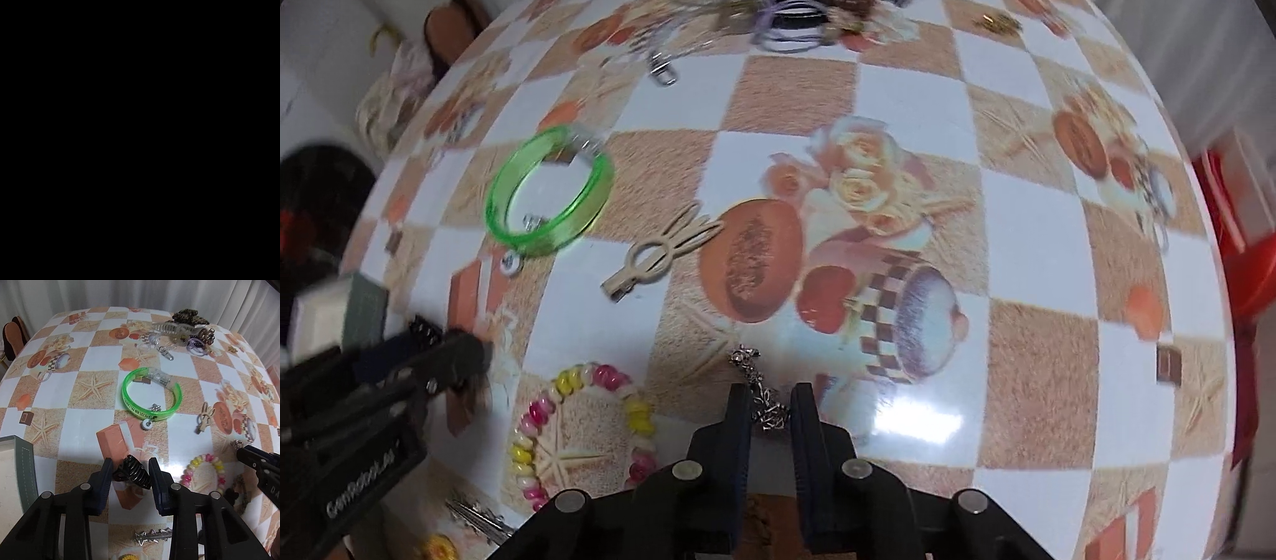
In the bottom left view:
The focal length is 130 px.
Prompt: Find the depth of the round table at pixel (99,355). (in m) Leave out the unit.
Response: 0.197

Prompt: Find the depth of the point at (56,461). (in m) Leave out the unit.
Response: 0.126

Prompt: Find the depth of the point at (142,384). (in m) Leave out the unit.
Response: 0.180

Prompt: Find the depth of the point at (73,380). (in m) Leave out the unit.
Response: 0.171

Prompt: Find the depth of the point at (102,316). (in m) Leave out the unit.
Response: 0.270

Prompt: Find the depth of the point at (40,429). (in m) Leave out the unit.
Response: 0.137

